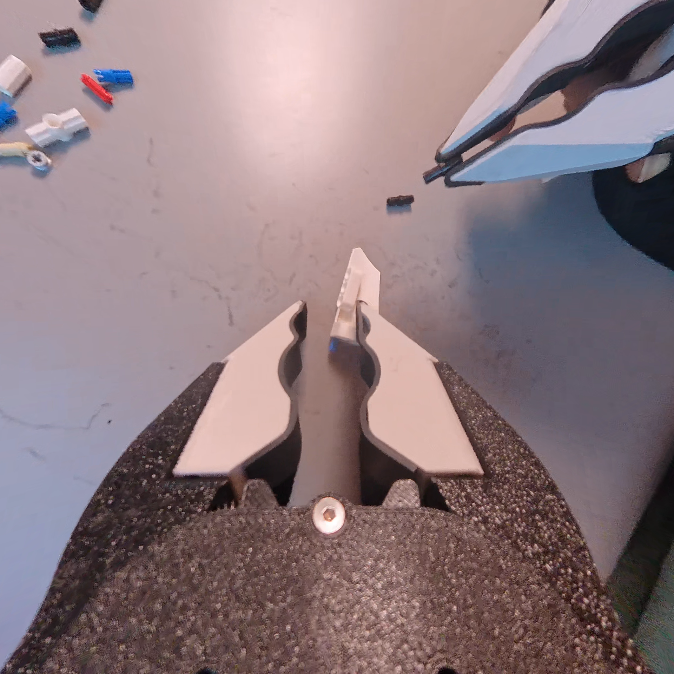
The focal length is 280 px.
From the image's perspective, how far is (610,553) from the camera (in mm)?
173

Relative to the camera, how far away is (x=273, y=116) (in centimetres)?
16.2

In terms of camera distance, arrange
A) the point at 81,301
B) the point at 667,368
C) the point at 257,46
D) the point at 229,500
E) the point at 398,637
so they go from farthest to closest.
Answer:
the point at 667,368 → the point at 257,46 → the point at 81,301 → the point at 229,500 → the point at 398,637

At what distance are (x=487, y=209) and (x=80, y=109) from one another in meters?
0.232

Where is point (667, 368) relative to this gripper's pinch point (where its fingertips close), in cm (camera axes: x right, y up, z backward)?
(22.9, -3.6, -4.3)

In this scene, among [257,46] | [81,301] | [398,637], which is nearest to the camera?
[398,637]

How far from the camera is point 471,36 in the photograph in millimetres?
195

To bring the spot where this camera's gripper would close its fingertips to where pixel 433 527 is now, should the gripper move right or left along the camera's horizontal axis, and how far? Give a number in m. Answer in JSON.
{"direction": "right", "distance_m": 0.017}

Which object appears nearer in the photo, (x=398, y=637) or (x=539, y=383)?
(x=398, y=637)

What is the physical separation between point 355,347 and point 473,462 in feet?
0.320

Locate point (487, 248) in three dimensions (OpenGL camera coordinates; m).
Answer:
(0.096, 0.057, -0.180)

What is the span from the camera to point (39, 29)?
5.61 inches

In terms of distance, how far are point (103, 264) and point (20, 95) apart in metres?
0.092

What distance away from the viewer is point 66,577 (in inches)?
1.85

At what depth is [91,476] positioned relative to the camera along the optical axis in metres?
0.129

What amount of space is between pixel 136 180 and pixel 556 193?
259mm

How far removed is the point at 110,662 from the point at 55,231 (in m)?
0.172

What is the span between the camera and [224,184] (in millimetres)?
153

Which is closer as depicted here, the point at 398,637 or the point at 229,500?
the point at 398,637

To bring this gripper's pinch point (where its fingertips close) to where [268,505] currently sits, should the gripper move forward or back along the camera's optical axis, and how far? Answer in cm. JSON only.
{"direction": "back", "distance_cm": 9.6}

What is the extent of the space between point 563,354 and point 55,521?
0.285 meters

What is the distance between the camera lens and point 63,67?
0.143 meters

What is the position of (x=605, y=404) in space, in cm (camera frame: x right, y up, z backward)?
(17.4, -4.4, -18.4)

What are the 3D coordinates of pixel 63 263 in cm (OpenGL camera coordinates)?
(-13.0, 3.5, -13.5)

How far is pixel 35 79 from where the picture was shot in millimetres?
140

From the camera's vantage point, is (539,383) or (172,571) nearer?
(172,571)

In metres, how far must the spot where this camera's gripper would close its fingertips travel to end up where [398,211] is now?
0.074
